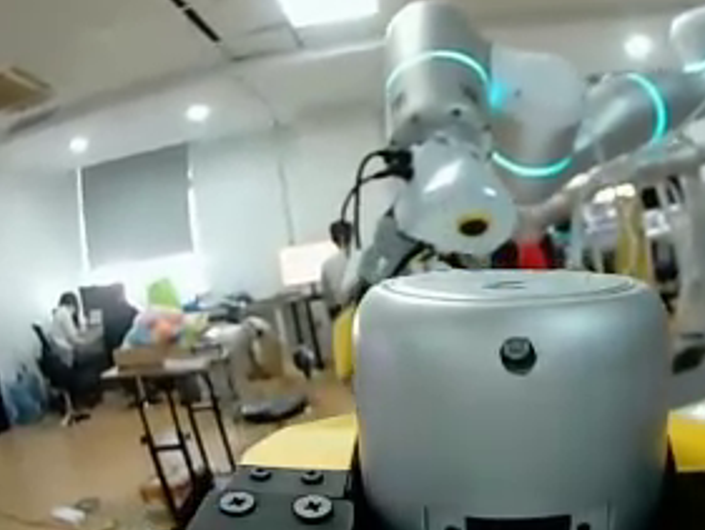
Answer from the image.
Looking through the camera, the surface at (x=344, y=430) is about 0.10 meters away.
From the lens, the surface at (x=703, y=192) is about 1.88 meters away.
The estimated depth of the surface at (x=144, y=249) from the camera is 4.85 meters.
Of the surface at (x=139, y=249) and the surface at (x=367, y=31), the more remote from the camera is the surface at (x=139, y=249).
Looking through the camera, the surface at (x=643, y=129) is about 0.58 meters away.
The camera depth at the surface at (x=304, y=3) is 3.07 meters.
